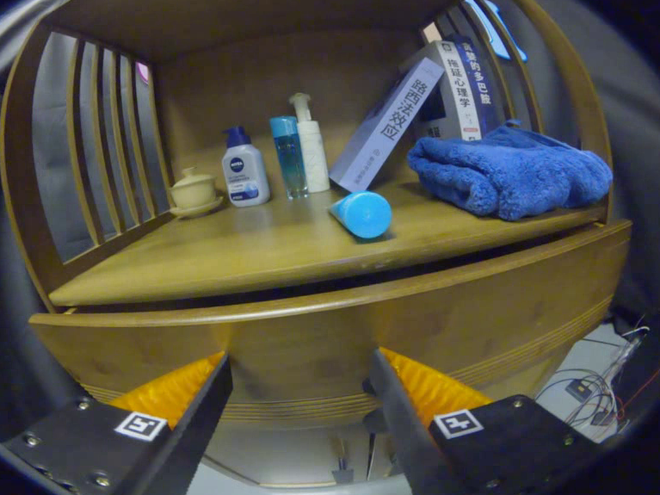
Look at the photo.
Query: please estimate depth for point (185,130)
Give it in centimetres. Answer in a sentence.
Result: The camera sees point (185,130) at a depth of 43.2cm.
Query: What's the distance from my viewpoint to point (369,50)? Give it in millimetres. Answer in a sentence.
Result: From where the picture was taken, point (369,50) is about 411mm away.
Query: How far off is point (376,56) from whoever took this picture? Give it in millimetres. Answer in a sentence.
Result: The distance from the camera to point (376,56) is 417mm.
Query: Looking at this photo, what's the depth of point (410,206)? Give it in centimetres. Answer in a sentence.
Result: From the lens, point (410,206) is about 26.4cm away.
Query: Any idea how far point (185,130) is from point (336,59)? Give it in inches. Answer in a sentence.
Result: In the real scene, point (185,130) and point (336,59) are separated by 12.7in, point to point.
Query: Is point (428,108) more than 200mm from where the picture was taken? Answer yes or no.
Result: yes
